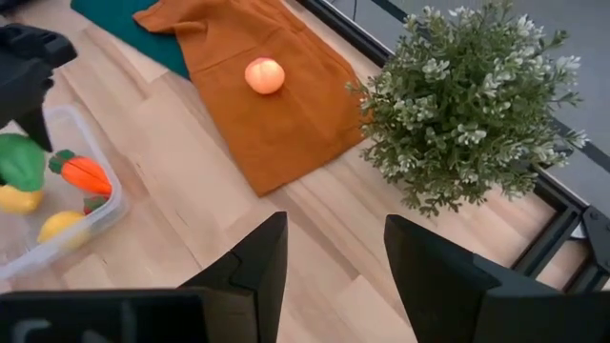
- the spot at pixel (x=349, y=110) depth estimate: 45 centimeters.
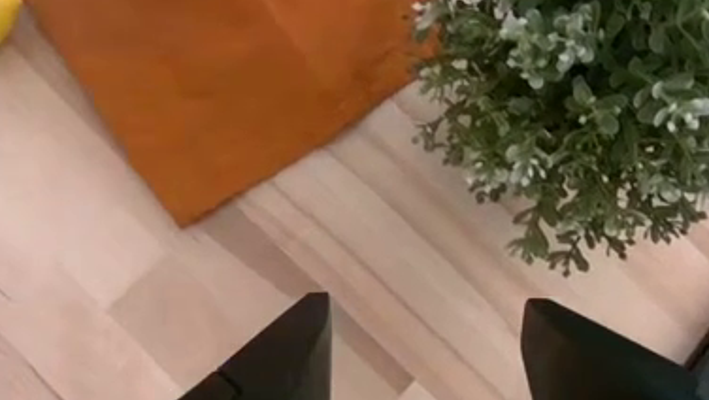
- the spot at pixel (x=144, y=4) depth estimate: 38 centimeters.
